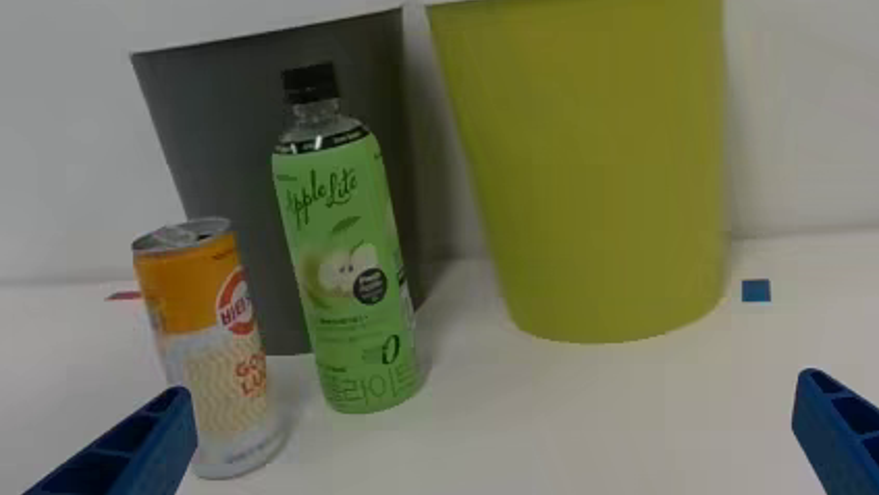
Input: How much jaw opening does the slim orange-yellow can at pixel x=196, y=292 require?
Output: 50mm
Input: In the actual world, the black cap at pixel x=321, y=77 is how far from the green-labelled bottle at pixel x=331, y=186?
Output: 61mm
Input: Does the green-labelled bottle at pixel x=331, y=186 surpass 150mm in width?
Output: no
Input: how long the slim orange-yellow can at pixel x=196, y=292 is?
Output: 137mm
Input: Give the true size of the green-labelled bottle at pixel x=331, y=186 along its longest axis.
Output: 203mm
